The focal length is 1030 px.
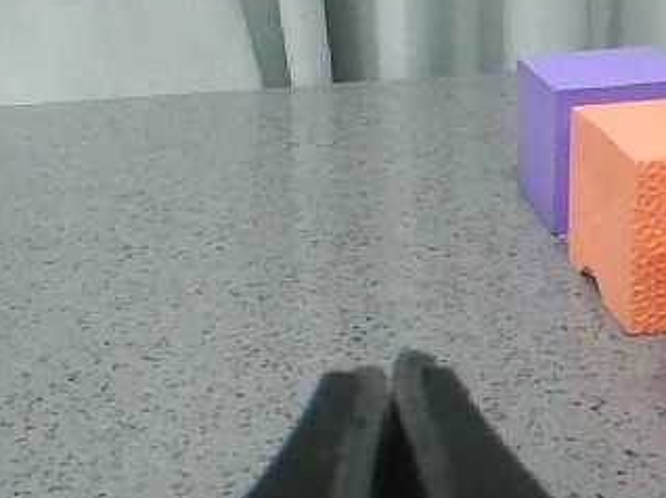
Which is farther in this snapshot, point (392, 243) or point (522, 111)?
point (522, 111)

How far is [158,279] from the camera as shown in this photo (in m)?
0.401

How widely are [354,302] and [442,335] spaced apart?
4.1 centimetres

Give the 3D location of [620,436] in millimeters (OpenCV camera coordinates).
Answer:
(79, 51, 283)

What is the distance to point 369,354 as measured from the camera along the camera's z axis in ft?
1.097

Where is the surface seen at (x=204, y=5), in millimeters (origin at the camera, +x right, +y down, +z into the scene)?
(-79, -151, 637)

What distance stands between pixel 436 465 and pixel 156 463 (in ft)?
0.694

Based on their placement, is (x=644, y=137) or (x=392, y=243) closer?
(x=644, y=137)

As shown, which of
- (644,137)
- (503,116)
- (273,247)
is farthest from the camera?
(503,116)

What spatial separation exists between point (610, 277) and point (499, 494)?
27.2cm

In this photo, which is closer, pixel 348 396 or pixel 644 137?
pixel 348 396

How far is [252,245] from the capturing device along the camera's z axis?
1.391 feet

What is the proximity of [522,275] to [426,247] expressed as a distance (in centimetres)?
4.6

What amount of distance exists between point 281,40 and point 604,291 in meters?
0.369

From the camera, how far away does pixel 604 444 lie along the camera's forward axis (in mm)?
280

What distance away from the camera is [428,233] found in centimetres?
42.2

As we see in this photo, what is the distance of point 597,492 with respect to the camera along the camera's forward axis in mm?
262

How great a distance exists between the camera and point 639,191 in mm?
315

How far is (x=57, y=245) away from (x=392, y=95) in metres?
0.257

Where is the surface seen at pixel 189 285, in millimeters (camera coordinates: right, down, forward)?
(-54, 14, 393)

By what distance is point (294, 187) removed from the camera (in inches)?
19.14

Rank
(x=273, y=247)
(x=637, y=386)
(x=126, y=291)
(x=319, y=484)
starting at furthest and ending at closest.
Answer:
(x=273, y=247)
(x=126, y=291)
(x=637, y=386)
(x=319, y=484)

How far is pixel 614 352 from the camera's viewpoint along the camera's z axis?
0.325 meters
